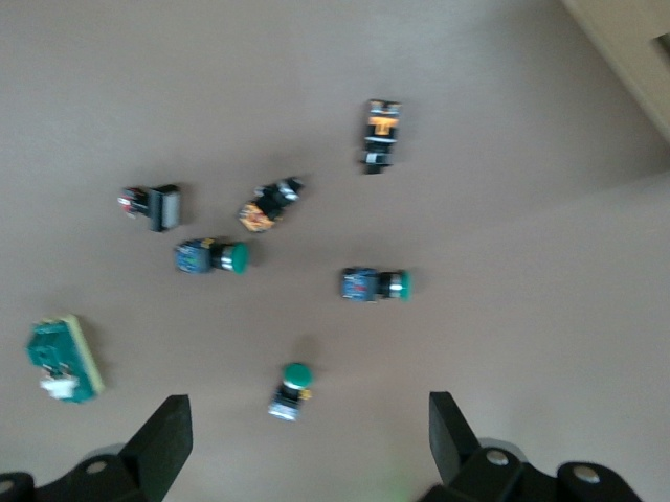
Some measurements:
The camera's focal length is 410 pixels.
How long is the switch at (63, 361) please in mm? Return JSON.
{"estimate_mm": 121}

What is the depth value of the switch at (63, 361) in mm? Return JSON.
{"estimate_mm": 515}

